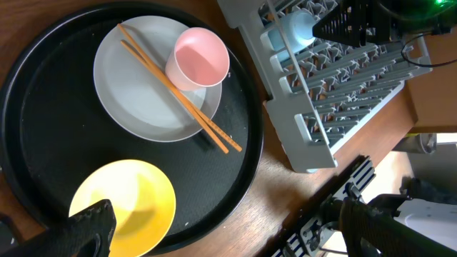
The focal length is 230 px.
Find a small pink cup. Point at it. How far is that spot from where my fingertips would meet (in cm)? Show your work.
Where the fingertips would meet: pixel (226, 210), depth: about 9.5 cm
Small pink cup: pixel (197, 66), depth: about 34.6 cm
Forward = object depth - fingertip depth = 34.6 - 9.5 = 25.1 cm
Right of the fingertips: about -4.6 cm
Down from the fingertips: about -12.7 cm
Straight-line distance = sqrt(forward^2 + right^2 + down^2) = sqrt(25.1^2 + (-4.6)^2 + (-12.7)^2) = 28.5 cm
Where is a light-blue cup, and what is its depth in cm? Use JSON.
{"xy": [297, 21], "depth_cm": 36.6}
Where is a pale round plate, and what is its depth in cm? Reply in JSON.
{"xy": [143, 107], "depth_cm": 34.1}
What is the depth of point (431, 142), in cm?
194.8
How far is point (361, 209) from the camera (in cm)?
8.1
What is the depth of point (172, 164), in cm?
35.9
